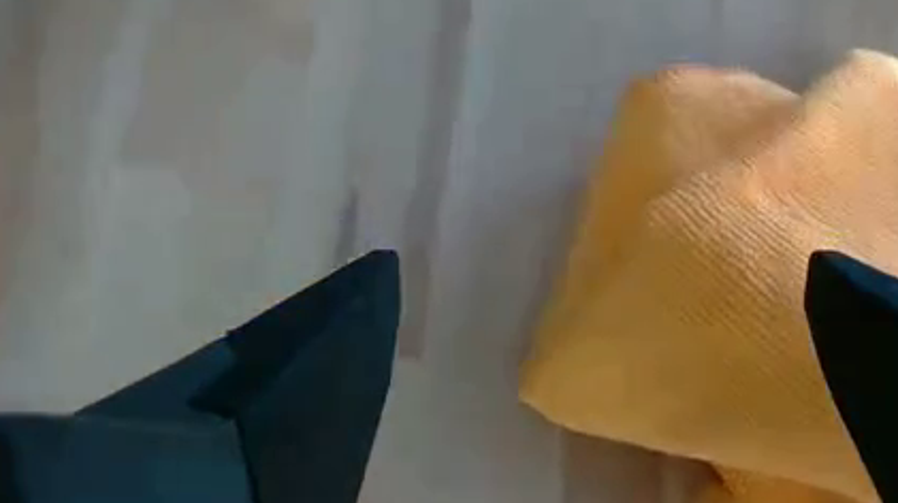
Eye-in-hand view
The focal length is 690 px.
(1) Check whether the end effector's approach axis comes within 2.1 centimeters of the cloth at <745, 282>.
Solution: no
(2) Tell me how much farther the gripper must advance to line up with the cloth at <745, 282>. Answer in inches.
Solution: 1.2 inches from the fingertips.
